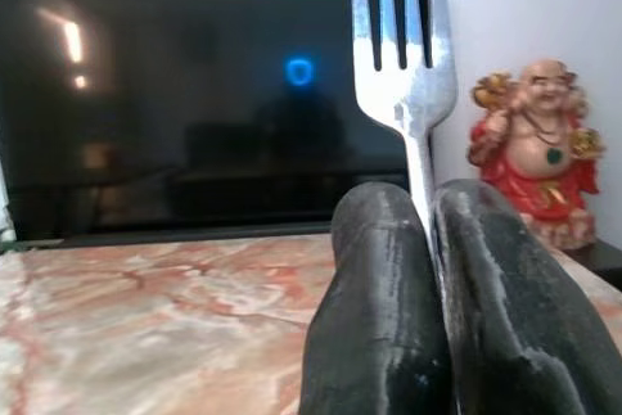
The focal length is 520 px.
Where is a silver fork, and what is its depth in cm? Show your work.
Location: (406, 100)
Edges: (356, 86), (455, 79)
Size in the image = sqrt((455 - 356)**2 + (86 - 79)**2) = 99 px
Real size ~ 2.2 cm
Depth = focal length * real size / size in the image = 520 * 2.2 / 99 = 11.6 cm
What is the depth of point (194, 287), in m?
0.675
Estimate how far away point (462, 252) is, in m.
0.074
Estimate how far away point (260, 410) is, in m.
0.396
